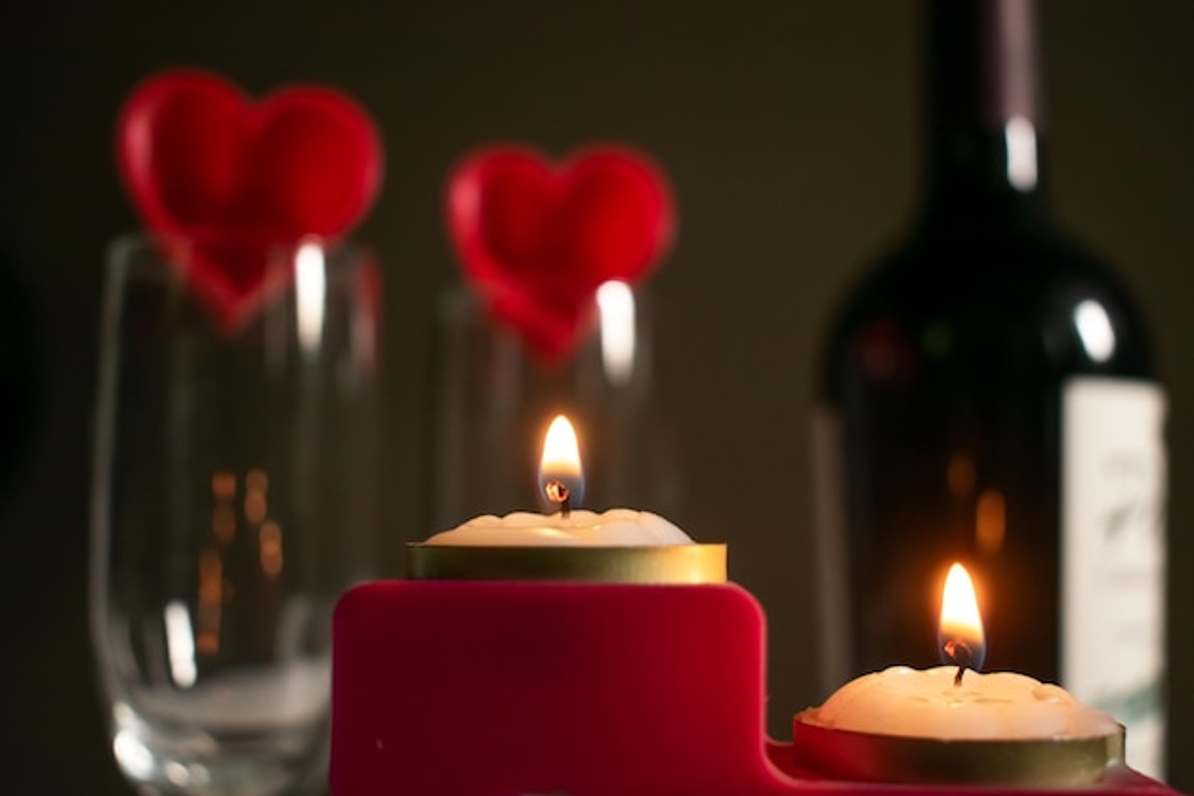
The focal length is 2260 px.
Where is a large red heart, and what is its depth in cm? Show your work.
Pixel: (243, 176)
Opposite edges: (121, 174), (380, 180)
Size in the image = sqrt((380 - 121)^2 + (180 - 174)^2) = 259 px
Actual size: about 5.5 cm
Distance from the camera = focal length * actual size / size in the image = 2260 * 5.5 / 259 = 48.0 cm
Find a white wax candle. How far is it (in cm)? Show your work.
Pixel: (958, 709)
Opposite edges: (809, 712), (1114, 720)
Size in the image = sqrt((1114 - 809)^2 + (720 - 712)^2) = 305 px
Actual size: about 3.7 cm
Distance from the camera = focal length * actual size / size in the image = 2260 * 3.7 / 305 = 27.4 cm
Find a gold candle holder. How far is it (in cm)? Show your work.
Pixel: (952, 756)
Opposite edges: (796, 753), (1120, 760)
Size in the image = sqrt((1120 - 796)^2 + (760 - 753)^2) = 324 px
Actual size: about 3.9 cm
Distance from the camera = focal length * actual size / size in the image = 2260 * 3.9 / 324 = 27.2 cm
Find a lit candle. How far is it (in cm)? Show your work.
Pixel: (958, 718)
Opposite edges: (802, 714), (1122, 730)
Size in the image = sqrt((1122 - 802)^2 + (730 - 714)^2) = 320 px
Actual size: about 3.9 cm
Distance from the camera = focal length * actual size / size in the image = 2260 * 3.9 / 320 = 27.5 cm
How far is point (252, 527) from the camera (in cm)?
42.8
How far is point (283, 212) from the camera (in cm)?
48.3
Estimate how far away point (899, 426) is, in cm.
47.6
